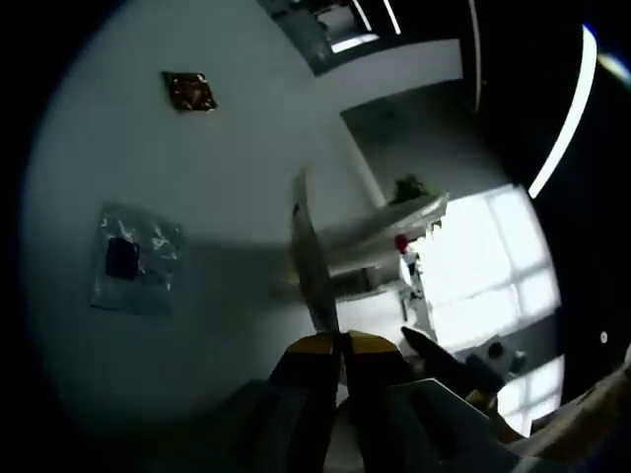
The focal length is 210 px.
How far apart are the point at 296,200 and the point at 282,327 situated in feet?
0.59

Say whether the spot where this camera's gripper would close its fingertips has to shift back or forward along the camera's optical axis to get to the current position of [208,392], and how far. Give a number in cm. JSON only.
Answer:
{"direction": "back", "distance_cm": 3.1}

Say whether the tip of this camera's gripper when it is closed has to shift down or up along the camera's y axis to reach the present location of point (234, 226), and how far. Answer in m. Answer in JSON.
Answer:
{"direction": "up", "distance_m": 0.065}

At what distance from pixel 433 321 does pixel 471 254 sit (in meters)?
0.85

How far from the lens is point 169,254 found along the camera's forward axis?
10.5cm

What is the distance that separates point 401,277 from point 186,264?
0.635ft

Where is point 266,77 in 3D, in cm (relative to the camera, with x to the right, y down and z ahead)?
(-13.8, -33.2, 30.7)

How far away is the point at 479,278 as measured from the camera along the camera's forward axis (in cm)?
185.5

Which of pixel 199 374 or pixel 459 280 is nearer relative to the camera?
pixel 199 374

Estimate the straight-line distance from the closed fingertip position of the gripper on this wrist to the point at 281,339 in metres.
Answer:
0.09

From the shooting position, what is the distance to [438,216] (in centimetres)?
21.8

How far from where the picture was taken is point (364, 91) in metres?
2.16

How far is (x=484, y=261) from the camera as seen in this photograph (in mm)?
1870

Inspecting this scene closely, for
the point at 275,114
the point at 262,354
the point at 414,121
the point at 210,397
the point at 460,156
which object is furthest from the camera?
the point at 414,121

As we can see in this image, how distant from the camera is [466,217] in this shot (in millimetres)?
2076

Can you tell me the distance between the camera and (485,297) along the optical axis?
1.76 meters

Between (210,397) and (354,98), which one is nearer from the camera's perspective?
(210,397)

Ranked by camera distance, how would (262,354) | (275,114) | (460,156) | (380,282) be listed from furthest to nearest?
(460,156)
(275,114)
(380,282)
(262,354)

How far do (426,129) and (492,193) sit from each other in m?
1.28

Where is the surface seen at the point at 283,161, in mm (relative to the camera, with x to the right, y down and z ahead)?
(-78, -122, 292)

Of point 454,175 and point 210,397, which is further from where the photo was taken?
point 454,175

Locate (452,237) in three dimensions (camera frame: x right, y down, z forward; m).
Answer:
(1.328, -0.048, 2.116)

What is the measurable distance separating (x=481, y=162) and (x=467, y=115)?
2.850 ft

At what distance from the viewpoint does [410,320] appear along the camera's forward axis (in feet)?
3.85

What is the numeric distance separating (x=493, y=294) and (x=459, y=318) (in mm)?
466

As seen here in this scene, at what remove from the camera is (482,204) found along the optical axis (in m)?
2.01

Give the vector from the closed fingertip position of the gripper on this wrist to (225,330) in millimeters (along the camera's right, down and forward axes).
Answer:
(-79, 15, 6)
